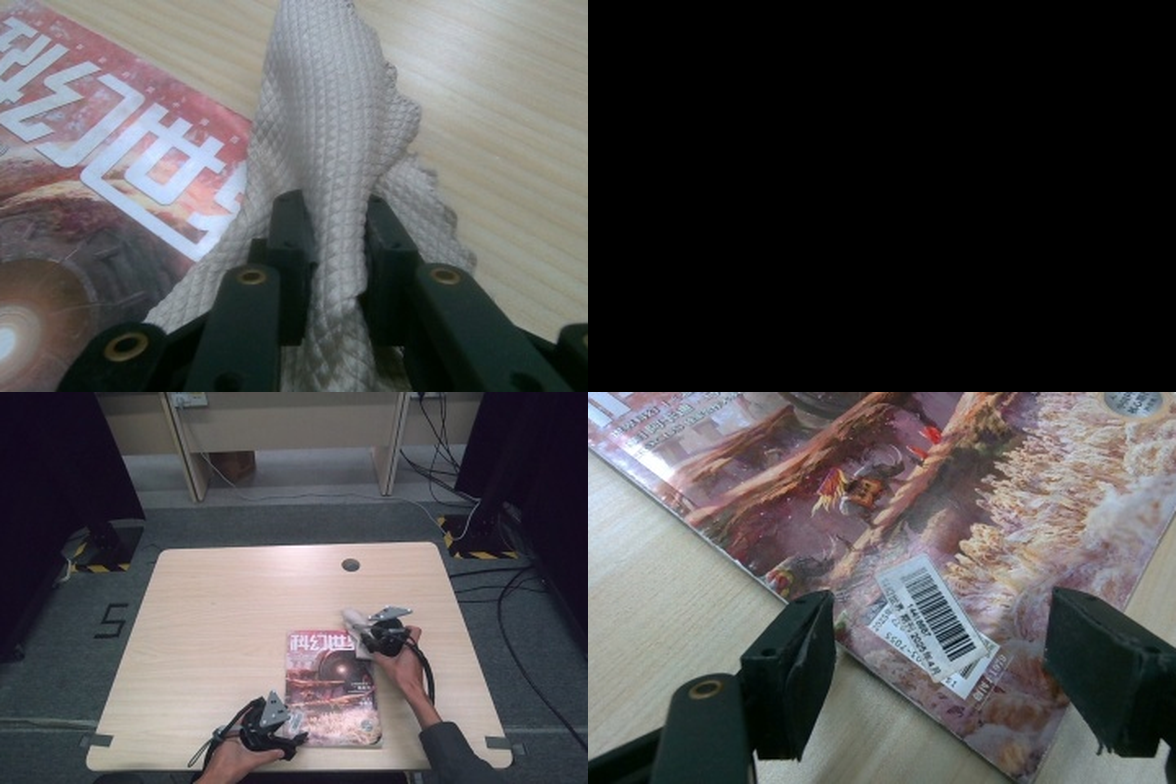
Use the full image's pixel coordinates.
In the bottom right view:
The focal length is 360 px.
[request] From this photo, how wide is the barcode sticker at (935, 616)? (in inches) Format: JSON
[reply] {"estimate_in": 0.8}
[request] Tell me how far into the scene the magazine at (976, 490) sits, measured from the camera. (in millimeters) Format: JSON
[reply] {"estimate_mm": 138}
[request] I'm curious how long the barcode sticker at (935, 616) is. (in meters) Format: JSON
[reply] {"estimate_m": 0.040}
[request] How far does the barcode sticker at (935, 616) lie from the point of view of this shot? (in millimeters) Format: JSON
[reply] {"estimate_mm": 115}
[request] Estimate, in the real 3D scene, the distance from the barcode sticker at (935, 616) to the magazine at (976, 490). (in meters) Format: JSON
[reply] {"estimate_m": 0.056}
